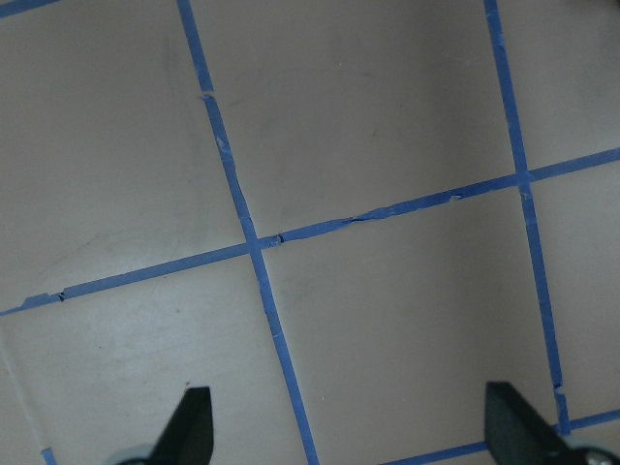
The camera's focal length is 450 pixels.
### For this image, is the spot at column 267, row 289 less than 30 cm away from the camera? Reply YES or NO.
NO.

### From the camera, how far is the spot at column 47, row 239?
39.2 cm, roughly.

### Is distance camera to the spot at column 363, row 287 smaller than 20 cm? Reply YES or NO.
NO.

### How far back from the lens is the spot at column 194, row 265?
Approximately 39.6 cm.

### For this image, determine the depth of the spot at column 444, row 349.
Its depth is about 40.8 cm.

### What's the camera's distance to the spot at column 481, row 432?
Estimated at 42.2 cm.

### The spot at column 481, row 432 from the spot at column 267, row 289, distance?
It's about 24.4 cm.

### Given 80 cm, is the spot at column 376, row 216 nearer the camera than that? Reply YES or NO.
YES.

